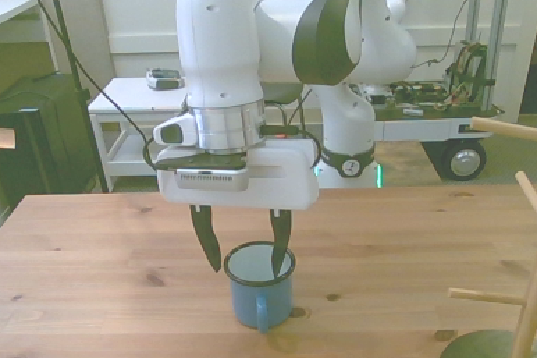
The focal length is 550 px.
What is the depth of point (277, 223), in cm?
65.8
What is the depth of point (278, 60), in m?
0.618
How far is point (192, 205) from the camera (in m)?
0.691
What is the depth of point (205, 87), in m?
0.583
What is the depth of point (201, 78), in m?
0.580
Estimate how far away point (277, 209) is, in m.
0.649
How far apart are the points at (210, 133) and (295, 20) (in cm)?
15.3
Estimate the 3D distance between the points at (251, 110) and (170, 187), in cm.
15.4
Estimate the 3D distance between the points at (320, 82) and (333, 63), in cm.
3.1
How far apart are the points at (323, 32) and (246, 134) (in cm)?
13.4
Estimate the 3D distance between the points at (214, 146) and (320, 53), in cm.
15.2
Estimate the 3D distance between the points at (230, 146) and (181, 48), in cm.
11.5
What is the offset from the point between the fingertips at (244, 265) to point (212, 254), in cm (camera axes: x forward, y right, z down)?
-0.2, -4.2, -1.5
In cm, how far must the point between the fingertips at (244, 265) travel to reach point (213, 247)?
4.7
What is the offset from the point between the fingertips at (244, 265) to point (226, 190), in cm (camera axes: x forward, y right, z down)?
-6.1, -1.9, -9.4
